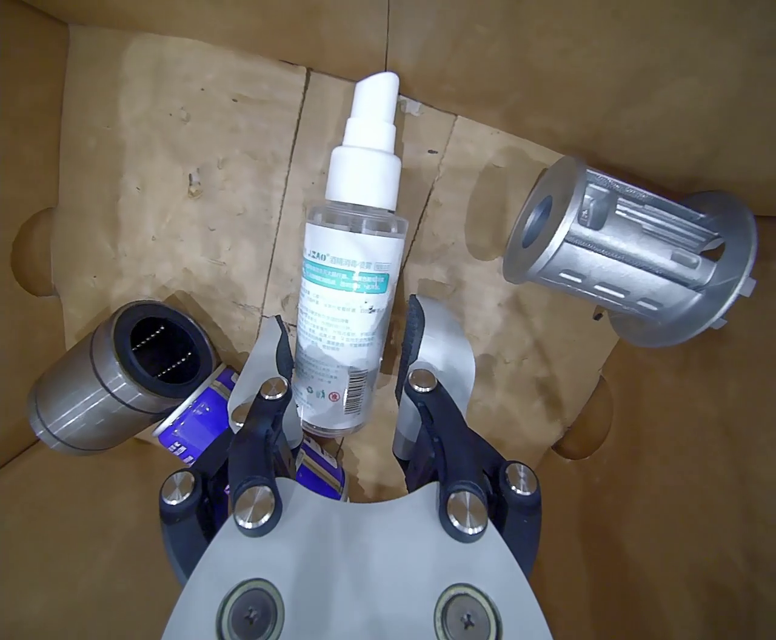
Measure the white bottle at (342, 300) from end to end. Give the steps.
Real size ≈ 13.7 cm
Edge pixels: (317, 434), (385, 72)
Size in the image = √((385 − 317)² + (434 − 72)²) = 368 px
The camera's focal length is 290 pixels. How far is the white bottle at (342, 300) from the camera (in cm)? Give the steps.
Depth = focal length × real size ÷ size in the image = 290 × 13.7 ÷ 368 = 10.8 cm
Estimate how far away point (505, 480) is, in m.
0.068
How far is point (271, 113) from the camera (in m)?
0.117
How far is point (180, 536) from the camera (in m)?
0.061
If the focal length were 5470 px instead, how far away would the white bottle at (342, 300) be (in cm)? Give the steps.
Depth = focal length × real size ÷ size in the image = 5470 × 13.7 ÷ 368 = 203.6 cm
